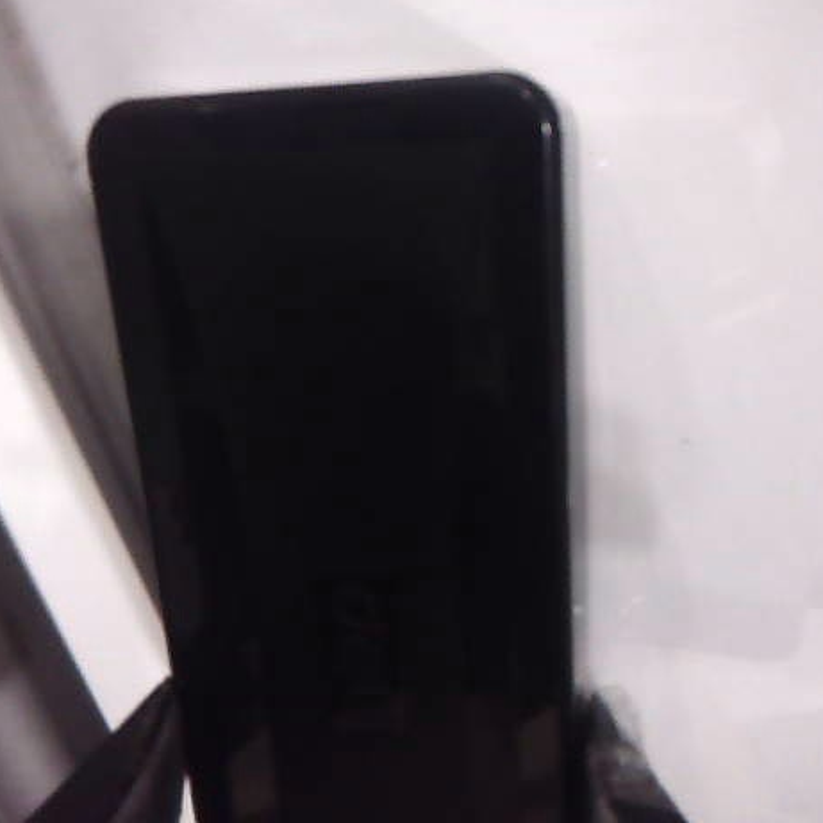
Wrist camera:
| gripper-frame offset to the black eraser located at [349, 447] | 0.005 m to the left, 0.024 m up, 0.019 m forward. |
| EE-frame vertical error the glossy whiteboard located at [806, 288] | 0.041 m up. |
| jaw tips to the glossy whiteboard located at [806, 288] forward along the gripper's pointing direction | 0.030 m. |
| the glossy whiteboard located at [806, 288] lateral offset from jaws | 0.051 m to the right. |
